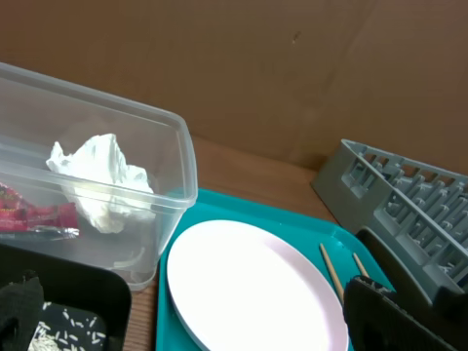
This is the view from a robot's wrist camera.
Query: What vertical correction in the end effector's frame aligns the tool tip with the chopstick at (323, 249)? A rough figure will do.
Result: Go 21 cm down.
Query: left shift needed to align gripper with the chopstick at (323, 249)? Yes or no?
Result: no
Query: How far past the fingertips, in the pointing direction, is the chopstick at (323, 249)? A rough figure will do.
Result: Close to 28 cm.
